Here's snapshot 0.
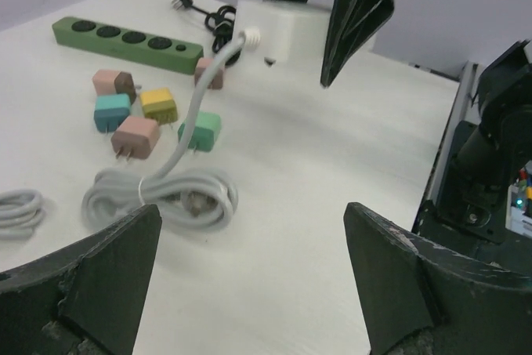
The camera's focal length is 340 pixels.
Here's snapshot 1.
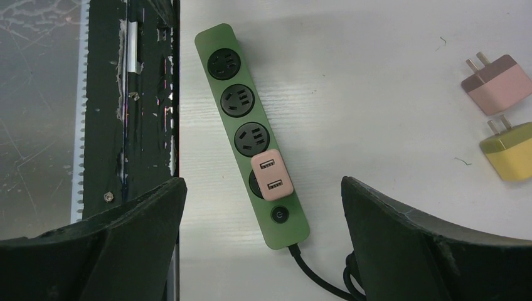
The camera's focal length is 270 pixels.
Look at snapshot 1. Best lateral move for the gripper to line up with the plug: right.
